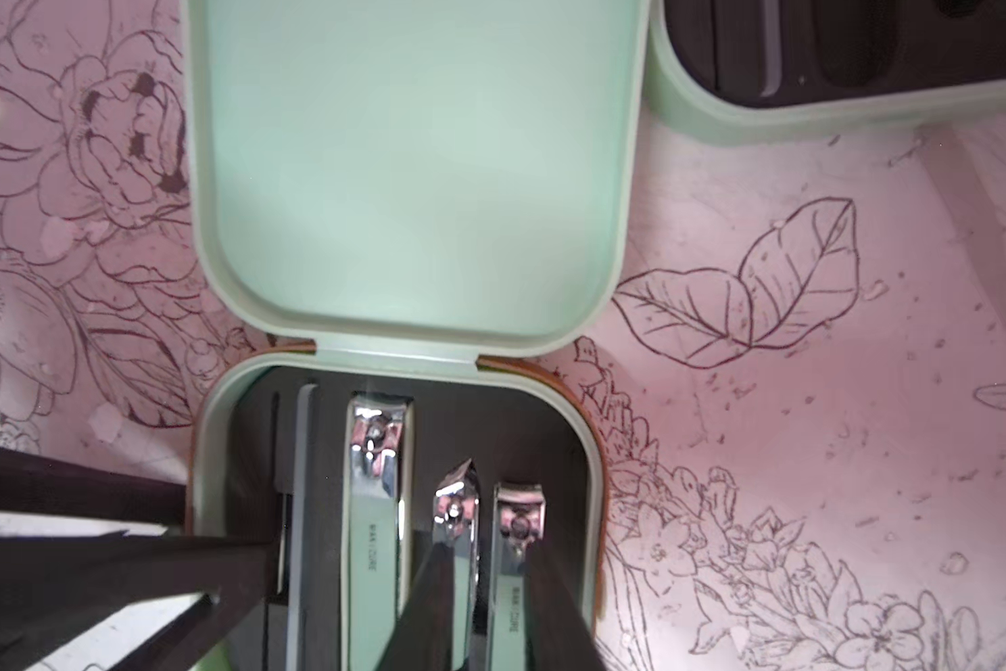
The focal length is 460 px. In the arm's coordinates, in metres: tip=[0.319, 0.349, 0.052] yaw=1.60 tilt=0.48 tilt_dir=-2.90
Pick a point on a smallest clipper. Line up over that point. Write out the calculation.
Smallest clipper: pixel (518, 510)
Spot straight below the gripper: (500, 519)
Offset right in the image ≈ 0.004 m
Offset up in the image ≈ 0.003 m
Image right, in the arm's axes = (cos(yaw), sin(yaw)) = (cos(1.60), sin(1.60)) = (-0.029, 1.000)
Image up, in the arm's axes = (-sin(yaw), cos(yaw)) = (-1.000, -0.029)
Move = offset right × image right + offset up × image up = 0.004 × (-0.029, 1.000) + 0.003 × (-1.000, -0.029) = (-0.003, 0.004) m
Target = tip + move = (0.319, 0.349) + (-0.003, 0.004) = (0.316, 0.353) m
Length of the move = √((-0.003)² + 0.004²) = 0.005 m
Lined up to begin with (within 0.02 m)? 0.005 < 0.02, so yes
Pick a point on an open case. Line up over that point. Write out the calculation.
Open case: pixel (412, 124)
Spot straight below the gripper: (500, 519)
Offset right in the image ≈ -0.021 m
Offset up in the image ≈ 0.093 m
Image right, in the arm's axes = (cos(yaw), sin(yaw)) = (cos(1.60), sin(1.60)) = (-0.029, 1.000)
Image up, in the arm's axes = (-sin(yaw), cos(yaw)) = (-1.000, -0.029)
Move = offset right × image right + offset up × image up = -0.021 × (-0.029, 1.000) + 0.093 × (-1.000, -0.029) = (-0.092, -0.024) m
Target = tip + move = (0.319, 0.349) + (-0.092, -0.024) = (0.227, 0.325) m
Length of the move = √((-0.092)² + (-0.024)²) = 0.095 m
Lined up to begin with (within 0.02 m)? 0.095 ≥ 0.02, so no
